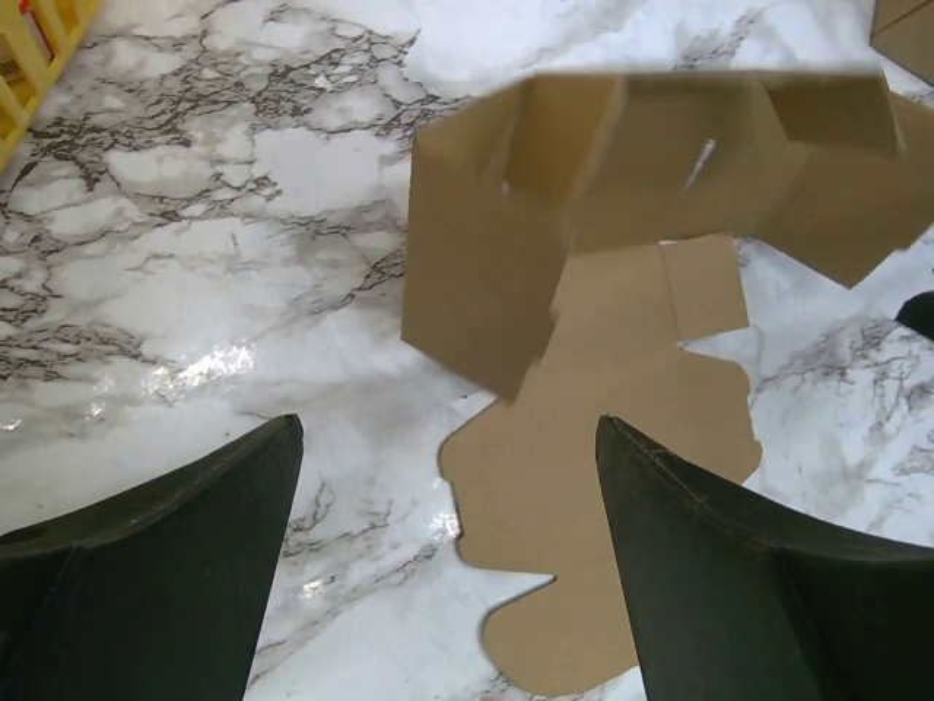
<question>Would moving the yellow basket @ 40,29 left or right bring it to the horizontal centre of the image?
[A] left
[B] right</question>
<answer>[B] right</answer>
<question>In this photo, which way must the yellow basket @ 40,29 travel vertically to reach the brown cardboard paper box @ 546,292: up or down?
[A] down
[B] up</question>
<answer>[A] down</answer>
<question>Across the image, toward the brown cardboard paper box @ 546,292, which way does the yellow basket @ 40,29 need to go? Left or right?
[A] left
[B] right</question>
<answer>[B] right</answer>
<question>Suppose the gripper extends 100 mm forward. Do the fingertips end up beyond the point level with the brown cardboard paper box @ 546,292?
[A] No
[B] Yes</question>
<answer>[B] Yes</answer>
